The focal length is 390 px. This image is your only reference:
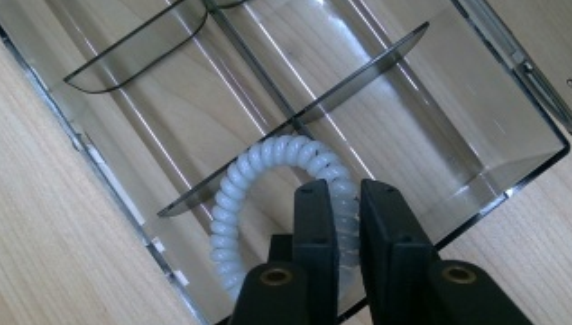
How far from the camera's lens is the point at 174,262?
161mm

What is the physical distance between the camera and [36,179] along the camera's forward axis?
0.168m

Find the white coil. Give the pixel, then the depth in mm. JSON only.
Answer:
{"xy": [240, 192], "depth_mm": 108}

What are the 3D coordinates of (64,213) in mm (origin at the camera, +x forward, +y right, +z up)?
(166, -91, -21)

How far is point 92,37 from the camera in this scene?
0.172 meters

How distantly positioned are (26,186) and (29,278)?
0.123ft

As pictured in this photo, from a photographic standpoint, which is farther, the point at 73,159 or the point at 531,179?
the point at 73,159

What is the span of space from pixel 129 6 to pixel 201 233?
0.330 feet

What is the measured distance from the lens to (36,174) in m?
0.168

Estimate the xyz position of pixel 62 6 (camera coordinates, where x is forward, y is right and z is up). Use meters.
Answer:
(0.174, -0.094, 0.065)

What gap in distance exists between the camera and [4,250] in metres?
0.165

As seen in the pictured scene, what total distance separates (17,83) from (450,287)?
0.608 feet

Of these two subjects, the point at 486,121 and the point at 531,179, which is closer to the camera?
the point at 531,179

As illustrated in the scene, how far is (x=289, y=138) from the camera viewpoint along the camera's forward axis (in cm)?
11.0

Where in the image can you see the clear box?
[38,67]

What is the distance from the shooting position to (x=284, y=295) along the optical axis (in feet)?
0.207

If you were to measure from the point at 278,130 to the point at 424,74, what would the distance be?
67 mm

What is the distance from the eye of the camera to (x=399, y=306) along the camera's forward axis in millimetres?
72
